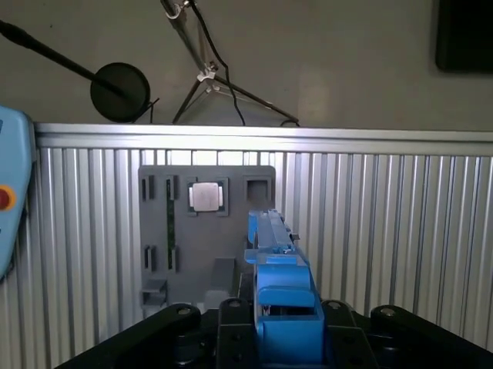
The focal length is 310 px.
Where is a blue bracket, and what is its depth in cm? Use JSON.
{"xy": [290, 319], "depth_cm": 10.0}
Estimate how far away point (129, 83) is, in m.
1.176
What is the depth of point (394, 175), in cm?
46.7
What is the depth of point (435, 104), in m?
1.245
